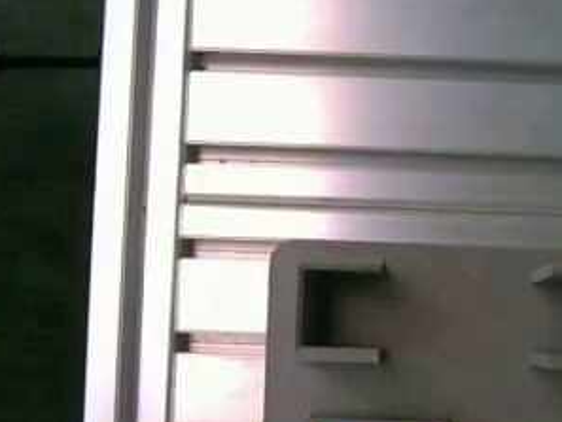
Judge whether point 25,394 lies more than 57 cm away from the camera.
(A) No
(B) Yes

B

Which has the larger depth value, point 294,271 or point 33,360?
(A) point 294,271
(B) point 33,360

B

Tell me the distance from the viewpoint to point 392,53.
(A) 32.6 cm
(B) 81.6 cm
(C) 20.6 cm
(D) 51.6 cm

A

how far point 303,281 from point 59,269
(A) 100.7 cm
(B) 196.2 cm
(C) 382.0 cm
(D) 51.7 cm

A

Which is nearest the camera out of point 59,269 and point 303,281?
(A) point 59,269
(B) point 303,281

B

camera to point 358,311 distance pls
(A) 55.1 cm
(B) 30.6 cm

B

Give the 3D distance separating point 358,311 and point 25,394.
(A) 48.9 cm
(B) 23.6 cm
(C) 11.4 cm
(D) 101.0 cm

D

